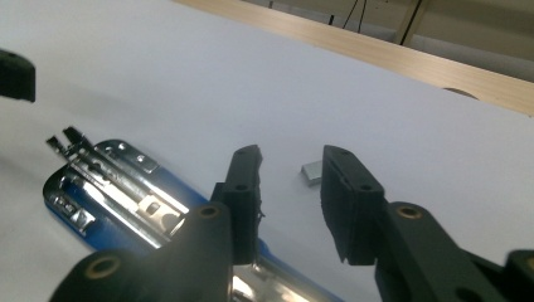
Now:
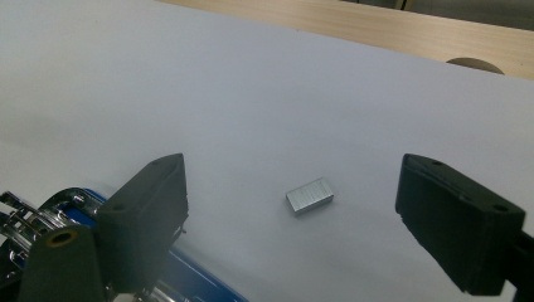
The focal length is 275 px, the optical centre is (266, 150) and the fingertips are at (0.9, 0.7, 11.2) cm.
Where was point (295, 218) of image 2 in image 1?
[307, 187]
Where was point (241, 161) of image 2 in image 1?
[264, 139]
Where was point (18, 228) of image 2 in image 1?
[74, 159]
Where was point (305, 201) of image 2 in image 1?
[317, 174]
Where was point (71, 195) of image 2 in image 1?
[116, 144]
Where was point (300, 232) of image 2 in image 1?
[311, 197]
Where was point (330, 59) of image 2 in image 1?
[341, 72]
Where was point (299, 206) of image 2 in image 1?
[313, 176]
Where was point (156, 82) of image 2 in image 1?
[189, 70]
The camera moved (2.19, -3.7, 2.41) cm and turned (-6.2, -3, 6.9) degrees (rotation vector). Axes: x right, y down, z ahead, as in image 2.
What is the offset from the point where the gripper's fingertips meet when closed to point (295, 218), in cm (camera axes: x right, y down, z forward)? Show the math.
In image 1: (307, 187)
Lens distortion: small
Without the rotation = (307, 187) rotated by (6.2, 3, -6.9) degrees = (324, 151)
Parallax in y = 151 - 218 = -67 px
Pixels from centre = 151 - 150 = 1 px
Depth = (focal length * move down - pixels from centre * move ahead) / parallax = (275 * (-3.7) - 1 * 2.41) / (-67) = (-1017.5 - 2.41) / (-67) = -1019.91 / (-67) = 15.2 cm
Right of the camera = (x - centre x) * depth / focal length = (295 - 266) * 15.2 / 275 = 1.6 cm
Down from the camera = (y - centre y) * depth / focal length = (218 - 150) * 15.2 / 275 = 3.8 cm
From the fingertips = (right, down, depth) - fingertips = (1.6, 3.8, 15.2) - (0.9, 0.7, 11.2) = (0.7, 3.1, 4.0) cm
Between the fingers? no
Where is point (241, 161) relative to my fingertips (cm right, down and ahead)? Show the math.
In image 1: (264, 139)
Lens distortion: small
Without the rotation = (264, 139) rotated by (6.2, 3, -6.9) degrees = (275, 108)
Parallax in y = 108 - 161 = -53 px
Pixels from centre = 108 - 150 = -42 px
Depth = (focal length * move down - pixels from centre * move ahead) / parallax = (275 * (-3.7) - (-42) * 2.41) / (-53) = (-1017.5 - (-101.22)) / (-53) = -916.28 / (-53) = 17.3 cm
Right of the camera = (x - centre x) * depth / focal length = (241 - 266) * 17.3 / 275 = -1.6 cm
Down from the camera = (y - centre y) * depth / focal length = (161 - 150) * 17.3 / 275 = 0.7 cm
From the fingertips = (right, down, depth) - fingertips = (-1.6, 0.7, 17.3) - (0.9, 0.7, 11.2) = (-2.5, 0.0, 6.1) cm
Between the fingers? no
